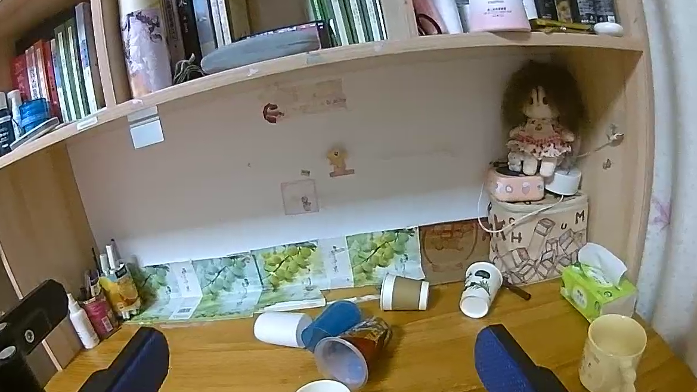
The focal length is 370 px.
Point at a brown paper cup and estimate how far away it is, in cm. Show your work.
Location: (404, 292)
Edge pixels: (380, 292), (429, 292)
Apparent size = 429 - 380 = 49 px
Real size: about 8.6 cm
Distance = focal length * real size / apparent size = 370 * 8.6 / 49 = 64.9 cm
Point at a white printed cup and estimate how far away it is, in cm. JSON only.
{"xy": [480, 294], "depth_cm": 56.9}
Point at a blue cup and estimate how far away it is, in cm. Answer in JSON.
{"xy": [331, 324], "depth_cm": 57.1}
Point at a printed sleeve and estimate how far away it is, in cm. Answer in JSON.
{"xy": [351, 351], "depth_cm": 48.2}
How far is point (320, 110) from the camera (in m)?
0.688
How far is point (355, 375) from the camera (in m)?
0.491
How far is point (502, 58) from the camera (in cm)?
62.4
